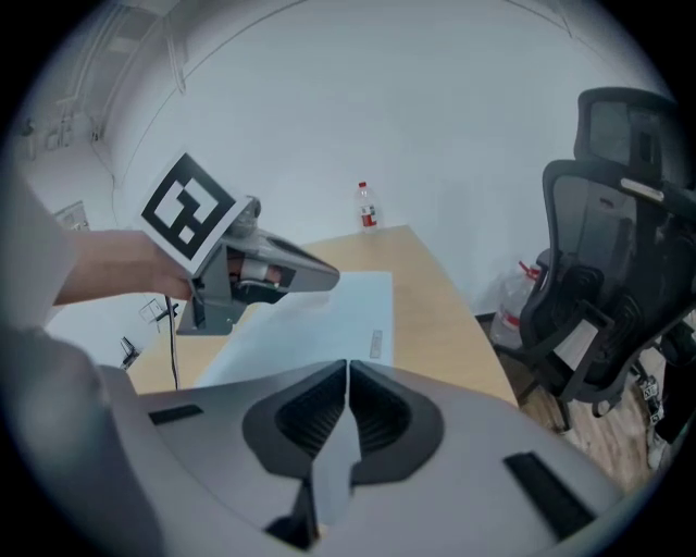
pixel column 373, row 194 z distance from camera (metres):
0.69
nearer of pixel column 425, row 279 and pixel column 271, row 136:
pixel column 425, row 279
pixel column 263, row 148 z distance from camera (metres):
0.62
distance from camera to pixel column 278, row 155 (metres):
0.64
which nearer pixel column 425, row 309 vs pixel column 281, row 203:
pixel column 425, row 309
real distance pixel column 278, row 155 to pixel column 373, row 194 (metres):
0.49
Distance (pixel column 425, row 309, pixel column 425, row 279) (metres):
0.10
